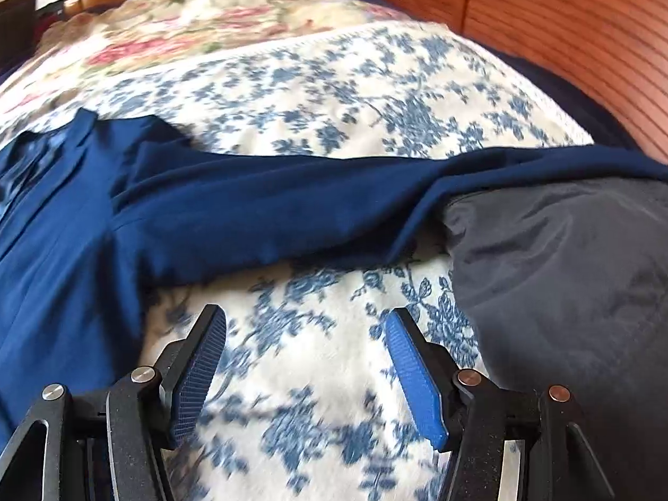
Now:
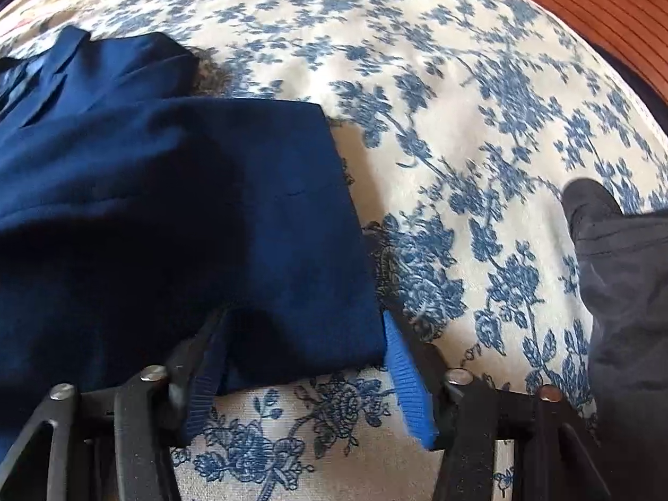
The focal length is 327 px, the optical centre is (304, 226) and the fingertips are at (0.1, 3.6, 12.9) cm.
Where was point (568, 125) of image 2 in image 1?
[462, 137]
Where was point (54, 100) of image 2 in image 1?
[80, 166]
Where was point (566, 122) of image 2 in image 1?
[460, 134]
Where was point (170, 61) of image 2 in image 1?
[164, 137]
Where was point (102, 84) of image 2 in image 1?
[118, 154]
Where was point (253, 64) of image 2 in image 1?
[220, 134]
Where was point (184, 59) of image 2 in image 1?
[173, 135]
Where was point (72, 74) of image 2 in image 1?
[91, 147]
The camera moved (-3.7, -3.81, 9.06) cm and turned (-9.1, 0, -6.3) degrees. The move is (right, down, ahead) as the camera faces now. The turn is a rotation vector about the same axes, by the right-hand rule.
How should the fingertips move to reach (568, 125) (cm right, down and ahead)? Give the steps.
Same point in image 1: (462, 137)
Lens distortion: too large to triangulate
Depth by eye ≈ 18.3 cm
Right of the camera ≈ 20.5 cm
Down from the camera ≈ -7.9 cm
Offset = (right, down, depth) − fingertips = (20.5, -7.9, 18.3) − (0.1, 3.6, 12.9) = (20.4, -11.5, 5.4) cm
Between the fingers? no
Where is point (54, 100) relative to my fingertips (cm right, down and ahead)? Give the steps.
Same point in image 1: (80, 166)
Lens distortion: too large to triangulate
Depth by eye ≈ 18.8 cm
Right of the camera ≈ -19.8 cm
Down from the camera ≈ -10.1 cm
Offset = (right, down, depth) − fingertips = (-19.8, -10.1, 18.8) − (0.1, 3.6, 12.9) = (-19.9, -13.7, 5.9) cm
Between the fingers? no
